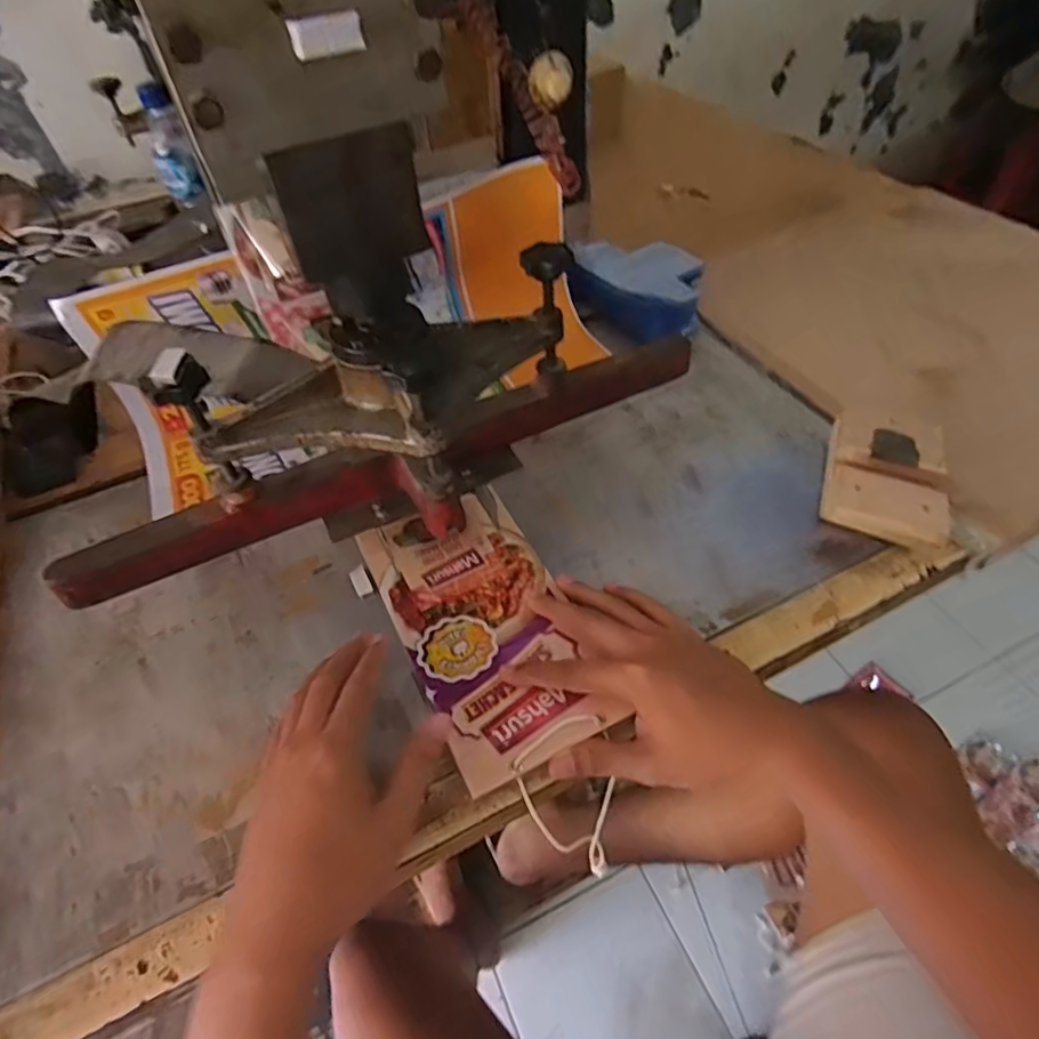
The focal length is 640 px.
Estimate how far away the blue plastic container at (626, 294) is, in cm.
73.5
